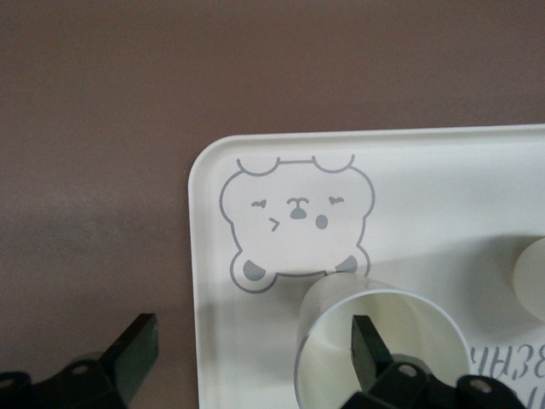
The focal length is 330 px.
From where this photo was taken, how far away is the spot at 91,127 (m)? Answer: 0.22 metres.
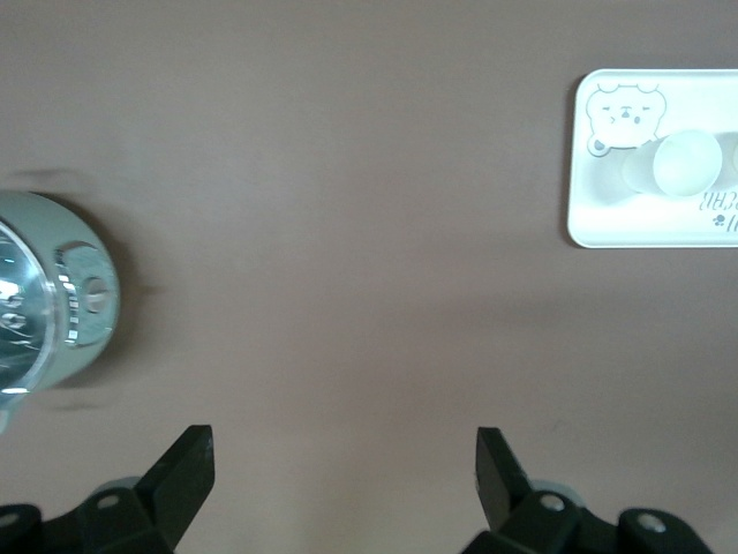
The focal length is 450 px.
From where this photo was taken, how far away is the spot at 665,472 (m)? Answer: 0.65 metres.
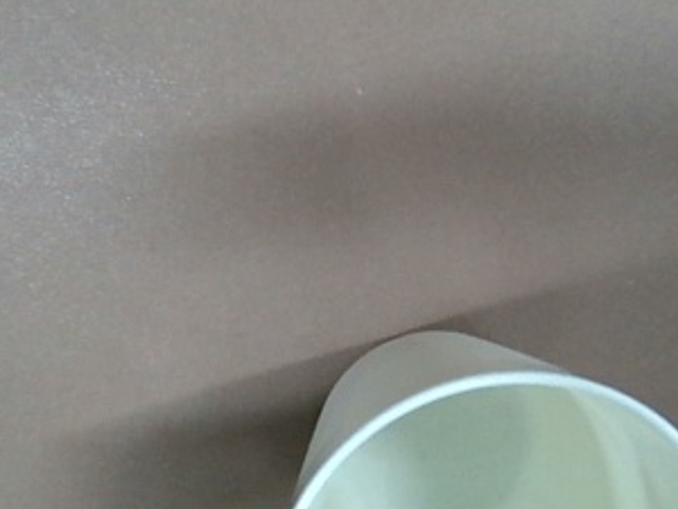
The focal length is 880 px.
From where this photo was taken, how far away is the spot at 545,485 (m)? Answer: 0.21 metres.
